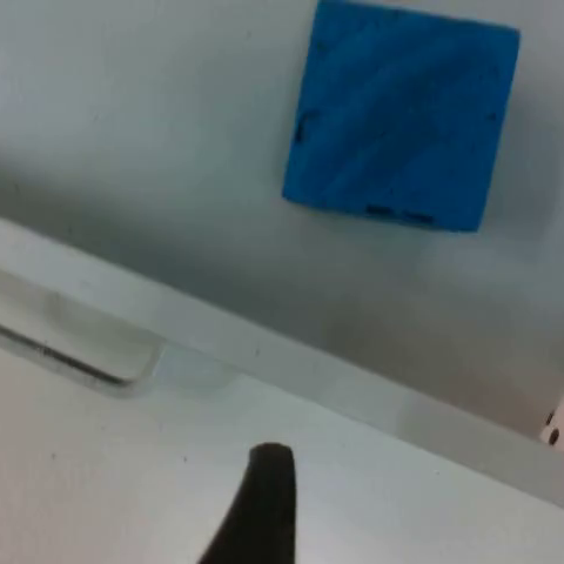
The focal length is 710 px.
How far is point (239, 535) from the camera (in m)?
0.088
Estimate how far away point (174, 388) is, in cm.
24.1
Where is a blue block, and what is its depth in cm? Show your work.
Position in the image: (403, 118)
Endpoints: (298, 96), (501, 134)
Span in pixels = sqrt((501 - 298)**2 + (134 - 96)**2) = 207 px
Physical span ~ 5.2 cm
Distance from the camera = focal length * physical span / span in pixels = 710 * 5.2 / 207 = 17.8 cm
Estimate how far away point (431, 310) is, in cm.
23.6
